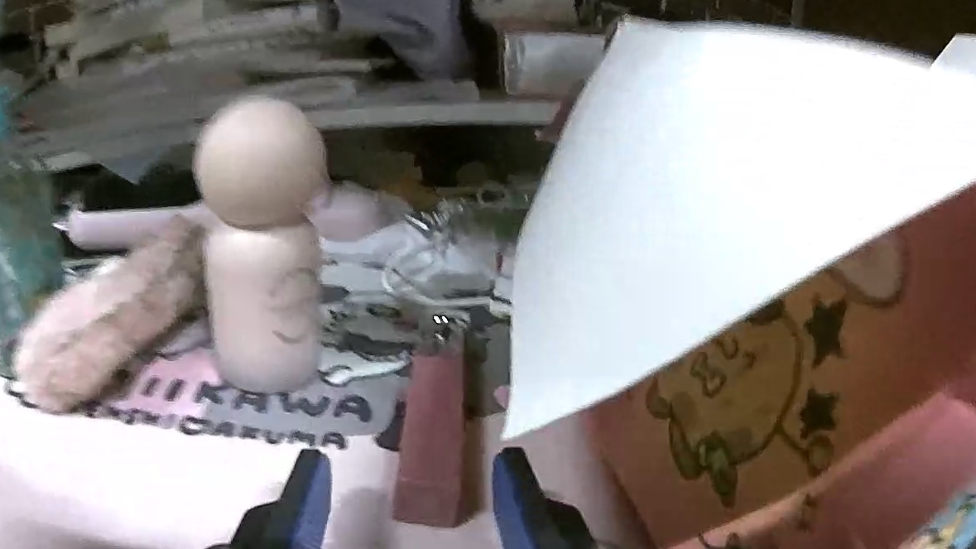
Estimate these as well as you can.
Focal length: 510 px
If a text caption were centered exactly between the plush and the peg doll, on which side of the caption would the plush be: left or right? Left
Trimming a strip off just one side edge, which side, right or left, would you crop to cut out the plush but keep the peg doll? Left
